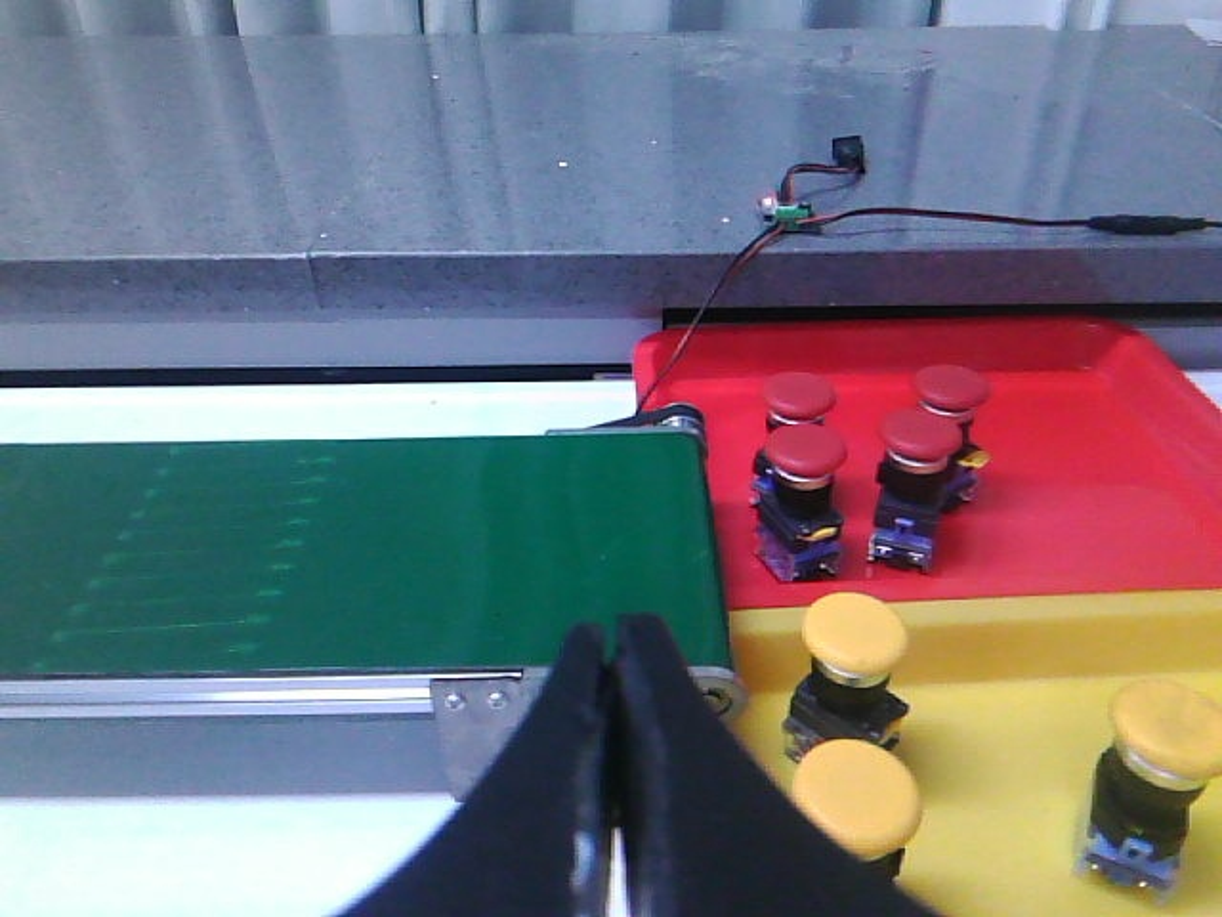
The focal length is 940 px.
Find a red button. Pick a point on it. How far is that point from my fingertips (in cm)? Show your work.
Where the fingertips would meet: at (628, 694), depth ~ 11.7 cm
Red button: at (808, 449), depth ~ 43.3 cm
Ahead = object depth - fingertip depth = 43.3 - 11.7 = 31.6 cm
Right of the fingertips ~ 9.1 cm
Down from the fingertips ~ -2.6 cm
Straight-line distance = sqrt(ahead**2 + right**2 + down**2) = sqrt(31.6**2 + 9.1**2 + (-2.6)**2) = 33.0 cm
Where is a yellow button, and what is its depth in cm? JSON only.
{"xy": [854, 788], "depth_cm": 28.8}
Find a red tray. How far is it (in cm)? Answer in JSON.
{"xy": [1100, 486], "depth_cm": 52.6}
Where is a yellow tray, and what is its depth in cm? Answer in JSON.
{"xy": [1007, 682], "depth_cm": 41.4}
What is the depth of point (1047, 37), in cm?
104.0
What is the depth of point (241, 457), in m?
0.451
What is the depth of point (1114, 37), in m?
1.037
